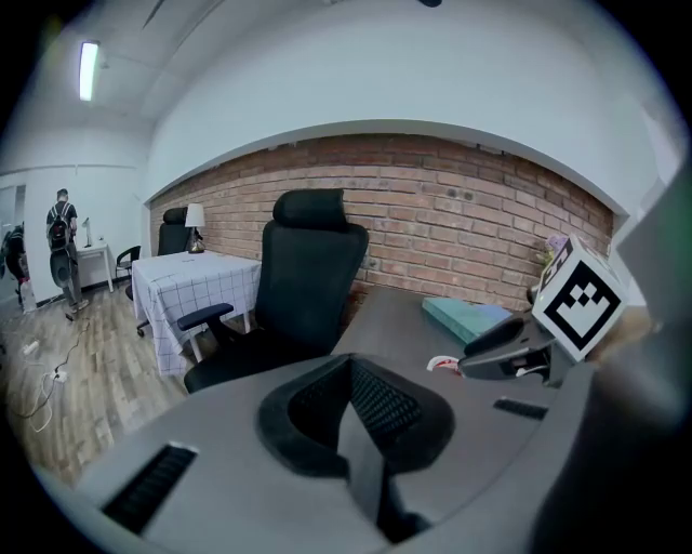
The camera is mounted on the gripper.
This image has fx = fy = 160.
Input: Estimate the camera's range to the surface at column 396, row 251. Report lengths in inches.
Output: 27.0
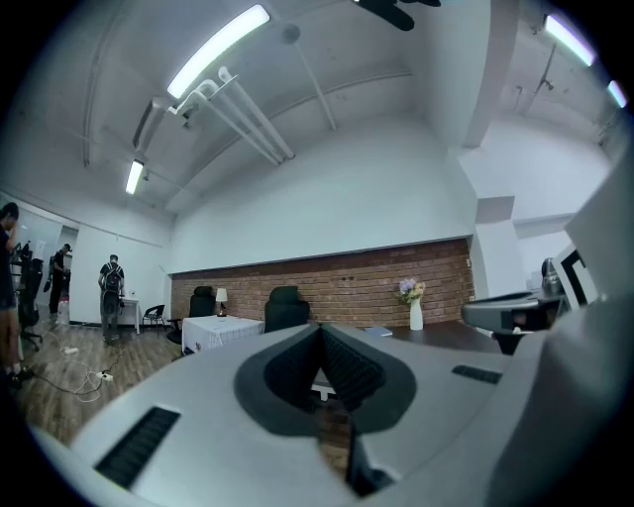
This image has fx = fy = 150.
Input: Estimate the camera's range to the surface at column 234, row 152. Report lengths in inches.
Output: 71.7
